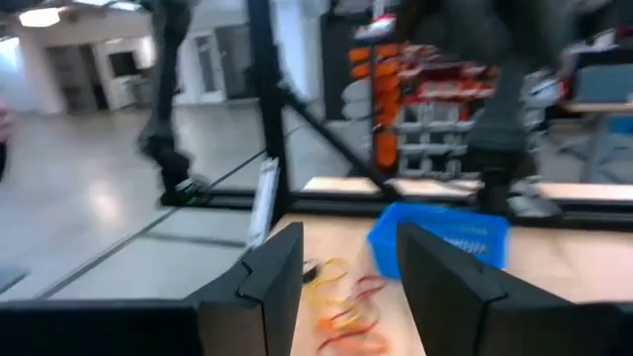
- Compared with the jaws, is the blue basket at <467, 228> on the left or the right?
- That's right.
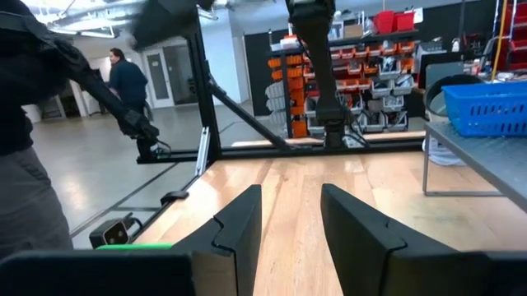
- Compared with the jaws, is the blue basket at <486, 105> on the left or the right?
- That's right.
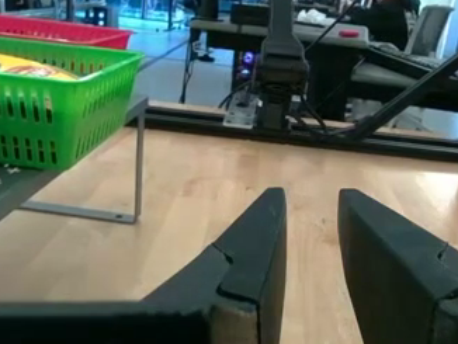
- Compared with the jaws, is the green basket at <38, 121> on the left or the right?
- That's left.
